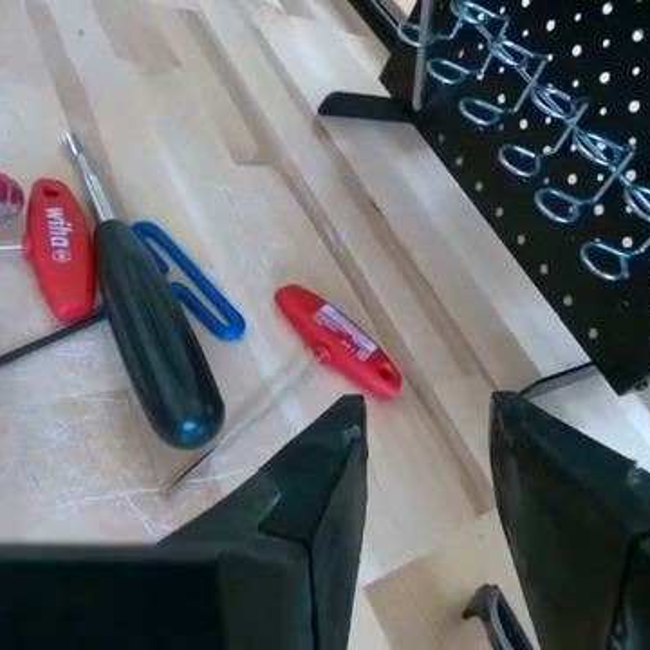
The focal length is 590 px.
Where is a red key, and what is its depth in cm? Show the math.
Position in the image: (336, 340)
Endpoints: (280, 288), (396, 396)
Span in the image = √((396 − 280)² + (396 − 288)²) = 158 px
Real span ≈ 7.9 cm
Distance from the camera = focal length × real span ÷ span in the image = 590 × 7.9 ÷ 158 = 29.5 cm
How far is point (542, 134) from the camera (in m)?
0.35
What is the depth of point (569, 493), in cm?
7.3
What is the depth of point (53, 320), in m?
0.24
